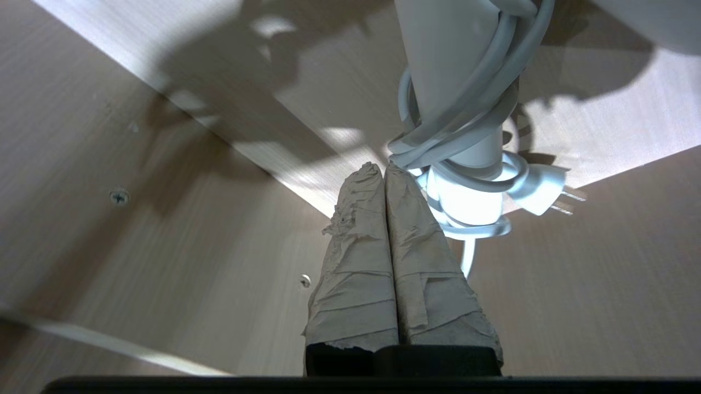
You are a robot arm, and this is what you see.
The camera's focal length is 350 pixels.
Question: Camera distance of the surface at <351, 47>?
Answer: 15.6 centimeters

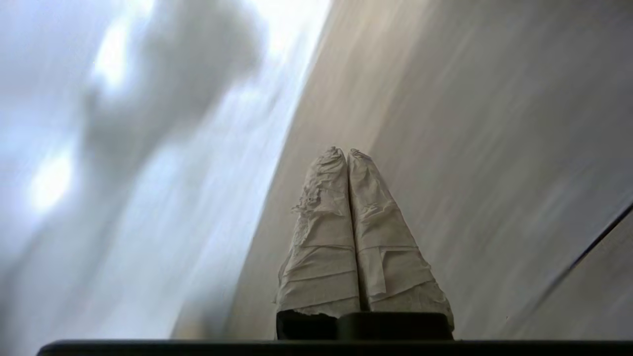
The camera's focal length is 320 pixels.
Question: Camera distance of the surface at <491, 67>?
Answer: 25.9 centimeters

